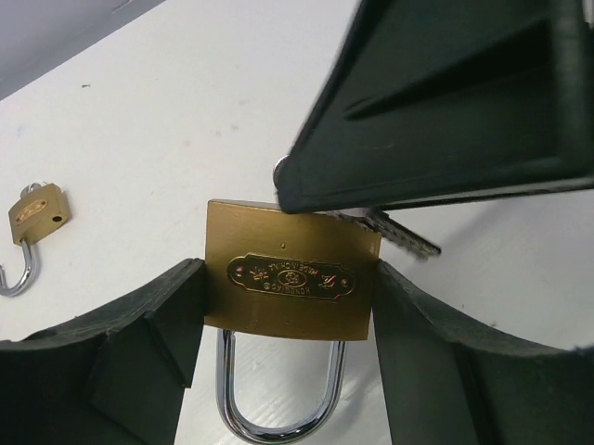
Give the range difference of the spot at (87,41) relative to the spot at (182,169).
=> About 5.7 inches
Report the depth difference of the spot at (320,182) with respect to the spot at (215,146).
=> About -8.8 inches
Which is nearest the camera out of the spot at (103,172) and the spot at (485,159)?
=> The spot at (485,159)
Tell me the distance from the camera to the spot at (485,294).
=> About 8.6 inches
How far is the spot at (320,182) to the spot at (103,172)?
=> About 12.2 inches
